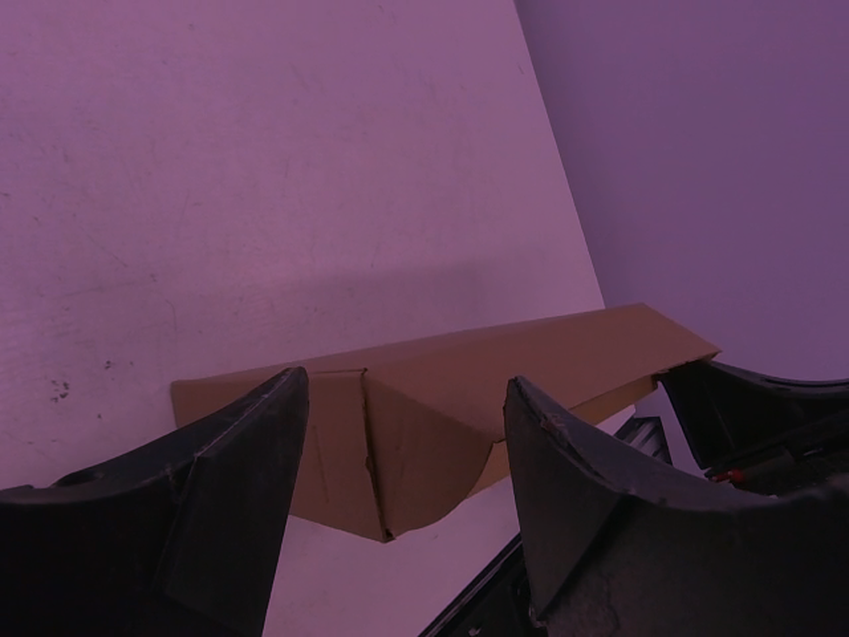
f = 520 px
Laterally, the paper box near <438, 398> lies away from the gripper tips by 1.0 cm to the right.
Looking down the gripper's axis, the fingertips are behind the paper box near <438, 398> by 0.8 cm.
